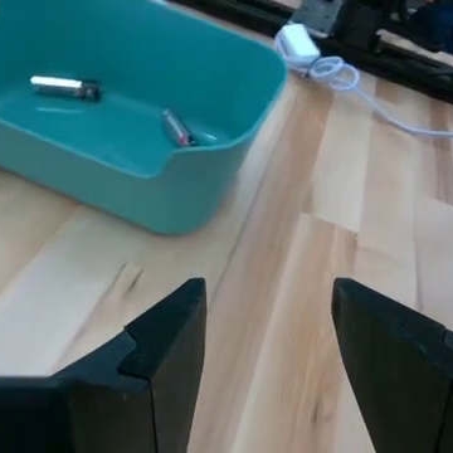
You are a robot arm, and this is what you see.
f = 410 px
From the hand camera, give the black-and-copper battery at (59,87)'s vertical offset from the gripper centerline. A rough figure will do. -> Up: 53 mm
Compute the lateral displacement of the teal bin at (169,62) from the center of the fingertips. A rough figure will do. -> Left: 55 mm
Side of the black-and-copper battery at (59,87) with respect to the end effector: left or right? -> Left
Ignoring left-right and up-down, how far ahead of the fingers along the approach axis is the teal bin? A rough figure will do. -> ~219 mm
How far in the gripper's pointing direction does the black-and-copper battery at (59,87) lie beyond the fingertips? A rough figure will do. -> ~229 mm
